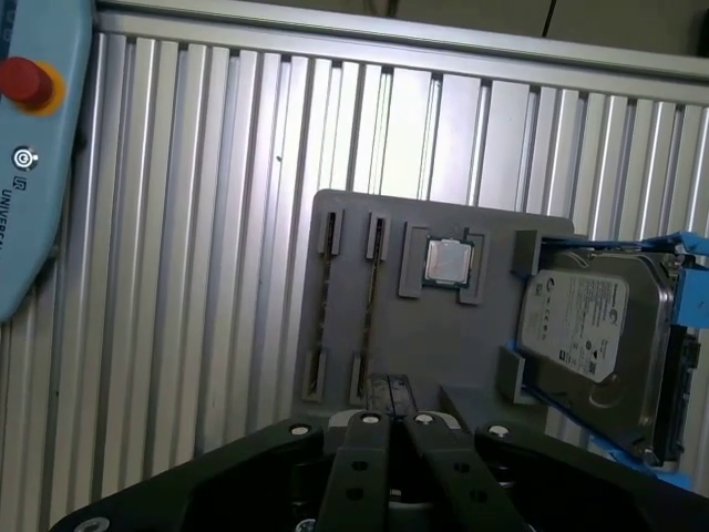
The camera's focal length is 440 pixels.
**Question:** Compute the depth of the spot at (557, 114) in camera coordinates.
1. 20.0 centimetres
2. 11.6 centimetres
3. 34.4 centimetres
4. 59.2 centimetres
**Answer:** 3

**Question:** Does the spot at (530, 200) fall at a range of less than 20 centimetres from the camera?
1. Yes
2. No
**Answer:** 2

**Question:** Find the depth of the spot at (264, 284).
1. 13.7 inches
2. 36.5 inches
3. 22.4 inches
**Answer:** 1

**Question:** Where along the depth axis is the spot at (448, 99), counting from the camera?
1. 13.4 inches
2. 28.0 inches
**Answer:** 1

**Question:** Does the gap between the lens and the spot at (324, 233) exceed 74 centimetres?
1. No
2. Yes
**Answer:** 1

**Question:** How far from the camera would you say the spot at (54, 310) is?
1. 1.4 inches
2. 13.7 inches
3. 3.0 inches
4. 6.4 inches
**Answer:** 2

